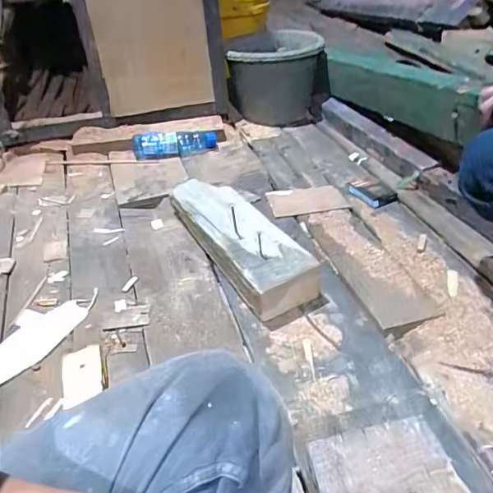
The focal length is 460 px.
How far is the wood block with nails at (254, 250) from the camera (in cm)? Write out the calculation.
Edges: (190, 179), (302, 305)
Actual size ≈ 30.5 cm
Apparent size = √((302 - 190)² + (305 - 179)²) = 169 px
Distance from the camera = focal length · actual size / apparent size = 460 · 30.5 / 169 = 83.0 cm
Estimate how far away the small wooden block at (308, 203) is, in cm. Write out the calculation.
Edges: (269, 206), (345, 198)
Actual size ≈ 15.7 cm
Apparent size = √((345 - 269)² + (206 - 198)²) = 76 px
Distance from the camera = focal length · actual size / apparent size = 460 · 15.7 / 76 = 95.0 cm
